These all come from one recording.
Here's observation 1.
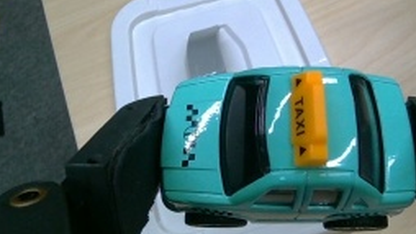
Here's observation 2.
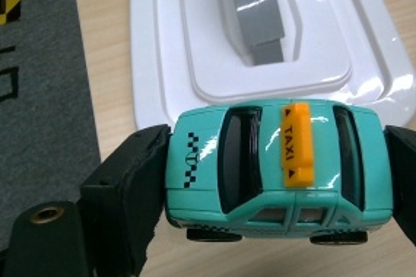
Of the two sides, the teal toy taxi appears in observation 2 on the right.
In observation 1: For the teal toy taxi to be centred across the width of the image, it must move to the left.
